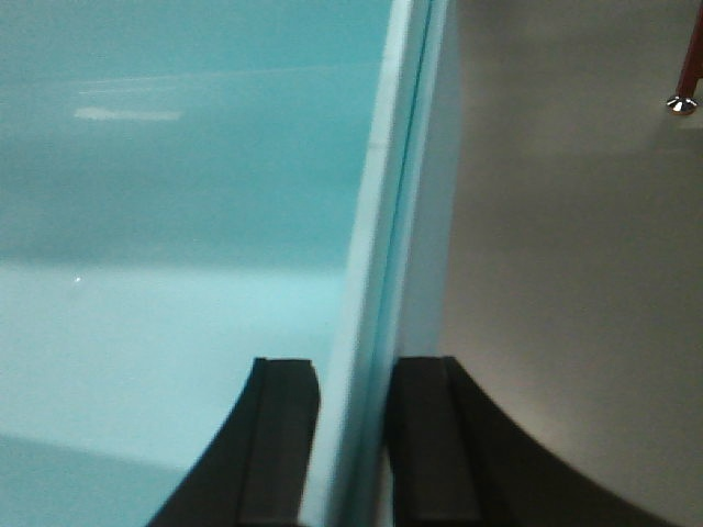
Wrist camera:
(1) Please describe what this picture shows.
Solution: Two dark gripper fingers are positioned on either side of the edge of a light blue, bin-like object, with a greyish-brown surface to the right and part of a reddish-brown object with a shiny metallic tip at the upper right.
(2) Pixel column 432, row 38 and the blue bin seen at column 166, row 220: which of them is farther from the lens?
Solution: blue bin seen at column 166, row 220
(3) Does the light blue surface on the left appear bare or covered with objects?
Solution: Bare
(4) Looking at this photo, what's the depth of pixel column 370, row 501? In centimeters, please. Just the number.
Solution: 10.8
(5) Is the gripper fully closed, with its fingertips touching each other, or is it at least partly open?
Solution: The gripper is partly open, with its two fingertips on either side of a light blue edge.
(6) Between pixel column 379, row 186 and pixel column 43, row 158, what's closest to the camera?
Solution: pixel column 379, row 186
